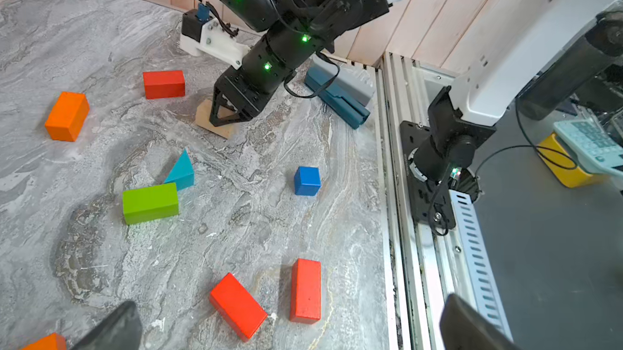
how far till the fingertips are even with the green block at pixel (151,203)
(in centimetres)
Answer:
Around 22.3 centimeters to go.
Estimate how far the orange block at pixel (70,111) sits to the left or right of the gripper tips. (in centimetres)
Answer:
Looks like 29.1 centimeters left.
How far sideways must you move the gripper to be aligned with the red wooden brick at pixel (236,305)? (in centimetres)
Answer:
That's 5.6 centimeters left.
Quick one: is the green block at pixel (151,203) leftward of the tool tip? Return a boolean.
Answer:
true
Tell me how much farther the gripper must advance to line up with the orange block at pixel (70,111). (in centimetres)
Answer:
Approx. 31.2 centimeters.
How far in front of the end effector tip, along its axis, is the red wooden brick at pixel (236,305)? (in centimetres)
Answer:
About 14.7 centimeters.
